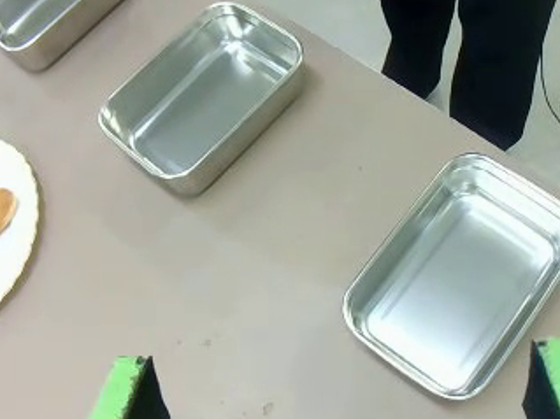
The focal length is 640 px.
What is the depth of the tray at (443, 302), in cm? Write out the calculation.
Real size: about 13.6 cm
Opposite edges: (398, 227), (528, 321)
Size in pixels = sqrt((528 - 398)^2 + (321 - 227)^2) = 160 px
Distance = focal length * real size / size in pixels = 640 * 13.6 / 160 = 54.4 cm
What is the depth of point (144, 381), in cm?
13.0
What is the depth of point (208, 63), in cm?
63.3
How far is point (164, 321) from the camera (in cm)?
53.9
